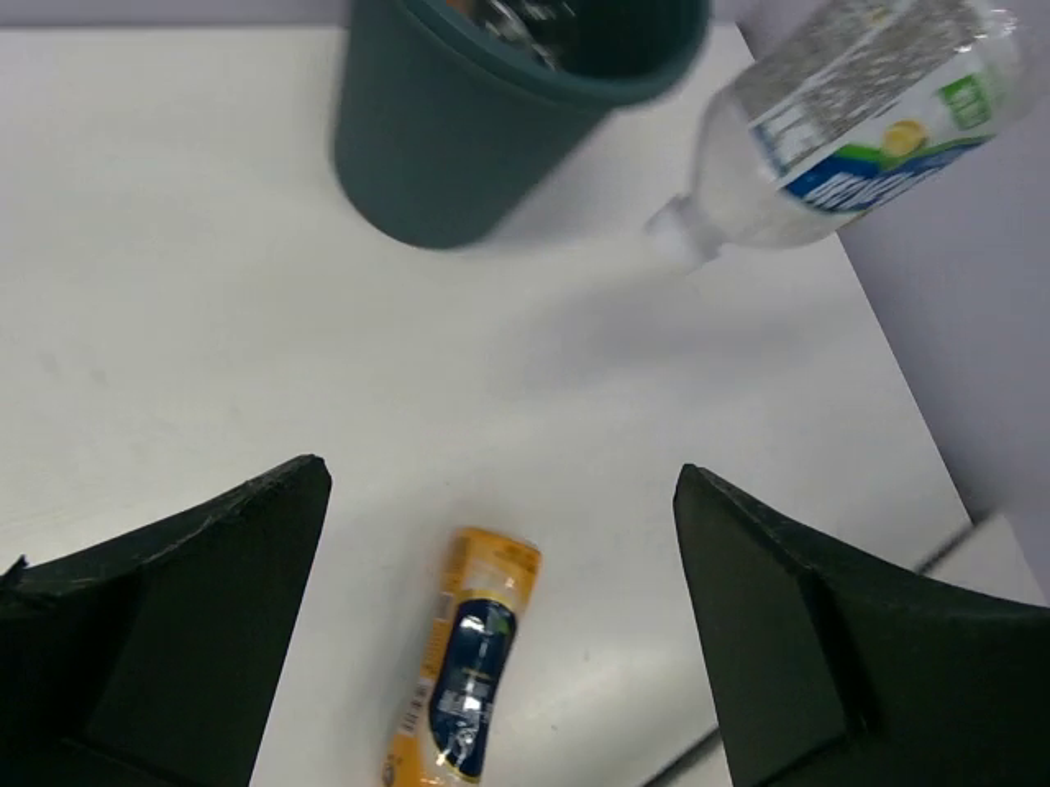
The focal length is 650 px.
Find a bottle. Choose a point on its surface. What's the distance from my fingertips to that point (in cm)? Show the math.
Where the fingertips would meet: pixel (498, 471), depth ≈ 14.9 cm
Bottle: pixel (489, 573), depth ≈ 43.7 cm
Ahead = object depth − fingertip depth = 43.7 − 14.9 = 28.8 cm
Right of the fingertips ≈ -1.8 cm
Down from the fingertips ≈ 10.1 cm
Straight-line distance = √(ahead² + right² + down²) = √(28.8² + (-1.8)² + 10.1²) = 30.6 cm
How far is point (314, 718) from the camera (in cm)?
42.2
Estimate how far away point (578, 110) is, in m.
0.35
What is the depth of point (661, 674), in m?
0.54
